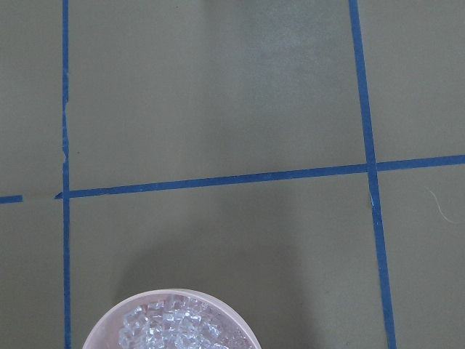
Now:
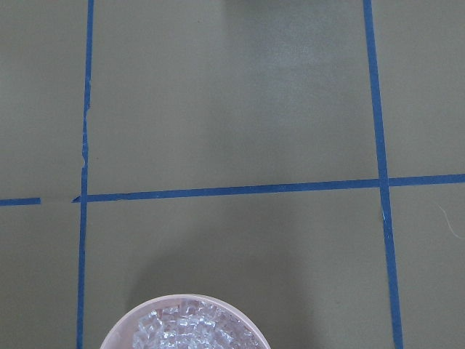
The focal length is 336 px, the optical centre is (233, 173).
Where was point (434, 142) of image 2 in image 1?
[423, 123]
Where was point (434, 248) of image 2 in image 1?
[424, 233]
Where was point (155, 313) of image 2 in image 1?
[140, 308]
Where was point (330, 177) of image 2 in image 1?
[316, 164]
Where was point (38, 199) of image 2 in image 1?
[20, 197]
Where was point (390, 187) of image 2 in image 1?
[378, 172]
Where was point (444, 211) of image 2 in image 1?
[434, 194]
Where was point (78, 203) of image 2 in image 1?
[61, 200]
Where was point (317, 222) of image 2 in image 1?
[305, 210]
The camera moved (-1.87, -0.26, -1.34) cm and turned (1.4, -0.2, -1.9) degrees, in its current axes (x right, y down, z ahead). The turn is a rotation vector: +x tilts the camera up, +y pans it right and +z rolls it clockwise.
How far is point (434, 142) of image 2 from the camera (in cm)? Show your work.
Match in image 1: (423, 123)
Lens distortion: small
Corrected for the turn = (423, 123) rotated by (-1.4, 0.2, 1.9) degrees = (425, 138)
Disparity in x = 425 − 434 = -9 px, too small to triangulate
Depth by eye ≈ 39.8 cm
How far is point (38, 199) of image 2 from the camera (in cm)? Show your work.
Match in image 1: (20, 197)
Lens distortion: small
Corrected for the turn = (20, 197) rotated by (-1.4, 0.2, 1.9) degrees = (20, 198)
Disparity in x = 20 − 38 = -18 px
Pixels from centre = 20 − 233 = -213 px
Depth = (focal length × move right − pixels from centre × move ahead) ÷ disparity = (336 × (-1.87) − (-213) × (-1.34)) ÷ (-18) = (-628.32 − 285.42) ÷ (-18) = -913.74 ÷ (-18) = 50.8 cm
